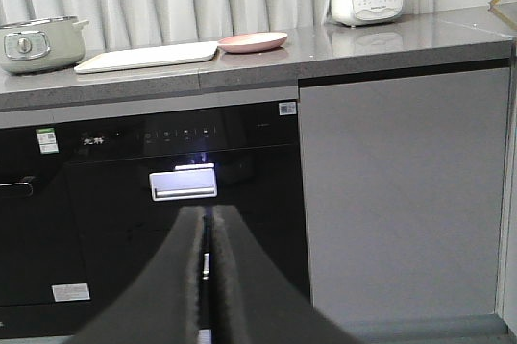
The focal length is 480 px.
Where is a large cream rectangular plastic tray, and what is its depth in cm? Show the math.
Position in the image: (184, 53)
Edge pixels: (79, 64), (215, 50)
Apparent size = √((215 - 79)² + (64 - 50)²) = 137 px
Real size ≈ 38.7 cm
Distance from the camera = focal length · real size / apparent size = 480 · 38.7 / 137 = 135.6 cm
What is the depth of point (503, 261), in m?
1.191
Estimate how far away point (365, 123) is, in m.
1.115
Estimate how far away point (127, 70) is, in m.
1.237
